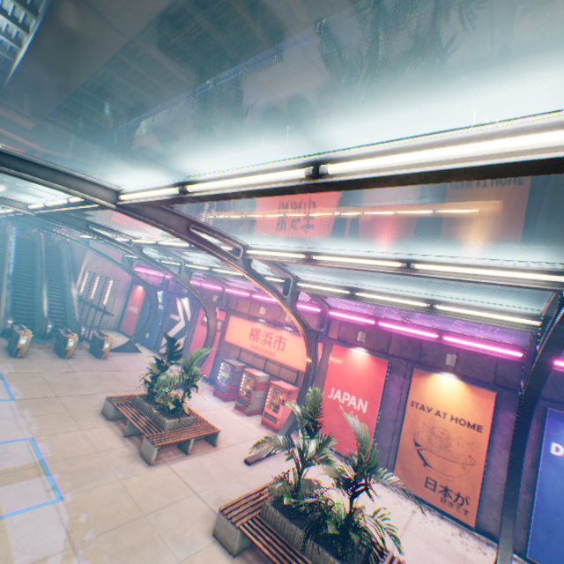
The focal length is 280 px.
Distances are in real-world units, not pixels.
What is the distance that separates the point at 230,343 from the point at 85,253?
647 inches

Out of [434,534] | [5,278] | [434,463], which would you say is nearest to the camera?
[434,534]

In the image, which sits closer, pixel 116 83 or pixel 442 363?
pixel 442 363

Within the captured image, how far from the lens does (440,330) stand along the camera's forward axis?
35.5 ft

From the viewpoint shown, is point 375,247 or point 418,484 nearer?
point 418,484

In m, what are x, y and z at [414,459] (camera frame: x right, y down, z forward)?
(4.90, 6.56, 10.42)

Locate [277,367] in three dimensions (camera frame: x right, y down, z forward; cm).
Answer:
(-26, 459, 1507)

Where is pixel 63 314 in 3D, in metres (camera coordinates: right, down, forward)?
(-16.93, 2.49, 21.80)

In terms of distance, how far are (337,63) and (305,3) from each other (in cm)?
280

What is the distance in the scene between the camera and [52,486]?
688cm

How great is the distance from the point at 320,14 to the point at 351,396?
47.0ft

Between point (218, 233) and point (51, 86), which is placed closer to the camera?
point (218, 233)

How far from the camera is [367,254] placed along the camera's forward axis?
3569 cm

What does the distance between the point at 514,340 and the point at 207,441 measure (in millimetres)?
11578

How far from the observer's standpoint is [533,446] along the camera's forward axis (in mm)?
8797

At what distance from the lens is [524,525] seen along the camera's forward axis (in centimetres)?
852

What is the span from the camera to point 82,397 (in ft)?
38.8

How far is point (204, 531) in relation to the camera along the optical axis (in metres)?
6.68

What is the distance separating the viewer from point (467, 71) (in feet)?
34.0

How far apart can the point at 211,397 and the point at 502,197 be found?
17.6 m

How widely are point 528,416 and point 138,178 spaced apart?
100ft

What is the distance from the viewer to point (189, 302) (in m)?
20.8

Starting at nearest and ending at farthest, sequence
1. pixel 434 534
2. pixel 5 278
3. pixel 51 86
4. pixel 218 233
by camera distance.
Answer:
1. pixel 218 233
2. pixel 434 534
3. pixel 51 86
4. pixel 5 278
